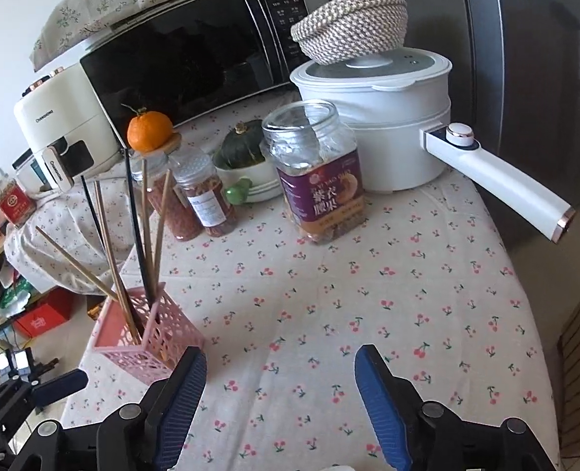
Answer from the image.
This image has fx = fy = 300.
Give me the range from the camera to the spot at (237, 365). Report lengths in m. about 0.299 m
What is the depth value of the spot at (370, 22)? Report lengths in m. about 0.303 m
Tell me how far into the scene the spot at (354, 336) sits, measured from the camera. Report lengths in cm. about 29.2 cm
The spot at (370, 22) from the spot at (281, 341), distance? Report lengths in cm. about 39.7 cm
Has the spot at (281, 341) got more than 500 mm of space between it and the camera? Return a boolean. false
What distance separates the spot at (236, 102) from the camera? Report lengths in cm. about 61.7 cm
